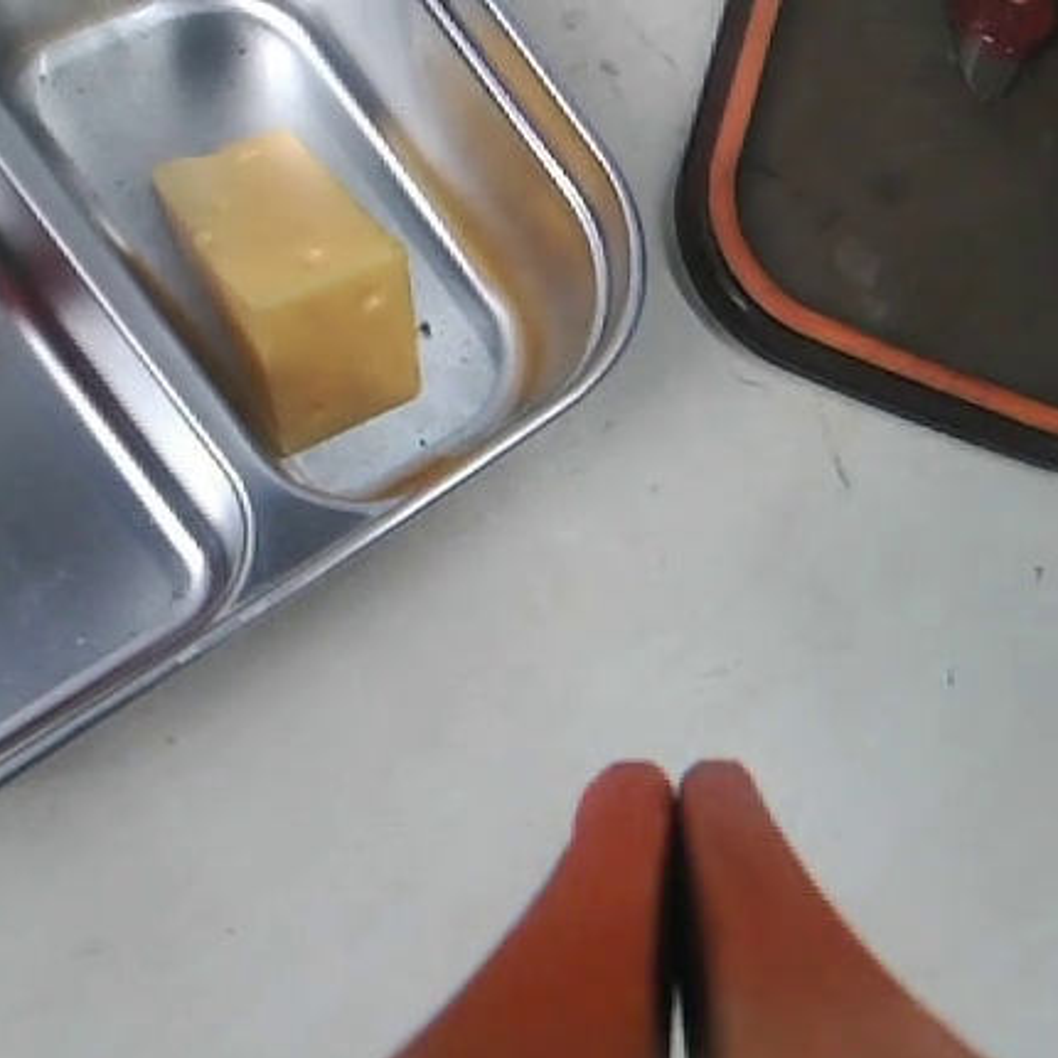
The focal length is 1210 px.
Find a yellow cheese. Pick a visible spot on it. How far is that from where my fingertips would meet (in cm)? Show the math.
Where the fingertips would meet: pixel (678, 858), depth ≈ 12.0 cm
Yellow cheese: pixel (306, 276), depth ≈ 23.3 cm
Forward = object depth − fingertip depth = 23.3 − 12.0 = 11.3 cm
Right of the fingertips ≈ -7.0 cm
Down from the fingertips ≈ -8.1 cm
Total distance = √(forward² + right² + down²) = √(11.3² + (-7.0)² + (-8.1)²) = 15.6 cm
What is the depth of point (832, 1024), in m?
0.073
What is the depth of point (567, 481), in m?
0.285
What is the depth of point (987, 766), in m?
0.303
